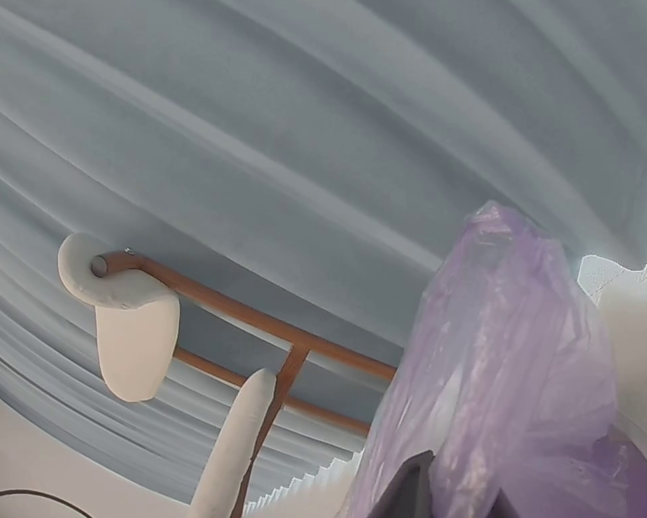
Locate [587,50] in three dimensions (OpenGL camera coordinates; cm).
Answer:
(28.1, 25.4, -28.6)

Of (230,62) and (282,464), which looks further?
(282,464)

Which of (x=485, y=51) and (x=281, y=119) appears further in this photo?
(x=281, y=119)

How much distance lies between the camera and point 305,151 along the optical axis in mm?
459

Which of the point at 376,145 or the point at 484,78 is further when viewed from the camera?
the point at 376,145

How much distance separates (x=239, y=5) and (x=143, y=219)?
0.342 meters

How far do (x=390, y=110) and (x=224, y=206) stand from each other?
0.292 meters

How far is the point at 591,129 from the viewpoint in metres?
0.331

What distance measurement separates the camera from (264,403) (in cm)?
48.9

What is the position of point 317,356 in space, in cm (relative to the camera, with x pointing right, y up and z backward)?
(-1.5, -16.4, -58.8)

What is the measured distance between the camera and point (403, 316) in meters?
0.594

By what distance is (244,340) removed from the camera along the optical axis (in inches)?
29.80

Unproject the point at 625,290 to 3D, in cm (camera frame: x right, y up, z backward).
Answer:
(43.1, -4.3, -37.2)

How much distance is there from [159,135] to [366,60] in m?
0.356

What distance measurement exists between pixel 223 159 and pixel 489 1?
1.430 feet

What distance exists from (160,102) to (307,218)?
0.891ft

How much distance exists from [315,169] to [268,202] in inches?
5.18

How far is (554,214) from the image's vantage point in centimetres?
41.3

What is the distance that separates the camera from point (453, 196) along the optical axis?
1.523 feet

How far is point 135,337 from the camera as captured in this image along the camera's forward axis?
2.218 feet

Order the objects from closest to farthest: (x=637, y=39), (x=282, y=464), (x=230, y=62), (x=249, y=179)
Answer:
1. (x=637, y=39)
2. (x=230, y=62)
3. (x=249, y=179)
4. (x=282, y=464)

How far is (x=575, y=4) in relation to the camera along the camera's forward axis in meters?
0.258

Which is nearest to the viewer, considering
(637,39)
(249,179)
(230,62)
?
(637,39)
